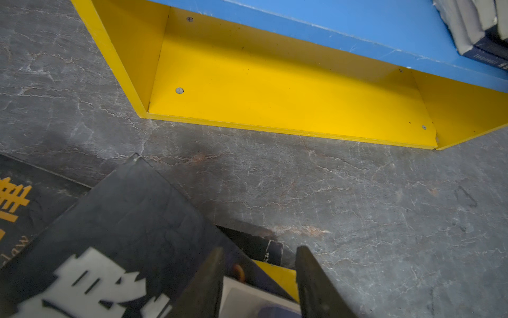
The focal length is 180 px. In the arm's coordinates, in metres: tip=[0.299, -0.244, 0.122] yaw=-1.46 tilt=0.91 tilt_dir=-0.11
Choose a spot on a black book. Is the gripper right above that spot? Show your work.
Black book: pixel (124, 220)
Spot straight below the gripper: (237, 253)
Error right in the image ≈ -0.076 m
Error up in the image ≈ 0.020 m
Image right, in the arm's axes = (cos(yaw), sin(yaw)) = (cos(-1.46), sin(-1.46)) = (0.111, -0.994)
Image up, in the arm's axes = (-sin(yaw), cos(yaw)) = (0.994, 0.111)
Move = error right * image right + error up * image up = -0.076 * (0.111, -0.994) + 0.020 * (0.994, 0.111) = (0.011, 0.078) m
Target = tip + move = (0.299, -0.244) + (0.011, 0.078) = (0.310, -0.166) m
Length of the move = sqrt(0.011^2 + 0.078^2) = 0.079 m
Lined up (within 0.02 m)? 0.079 >= 0.02, so no
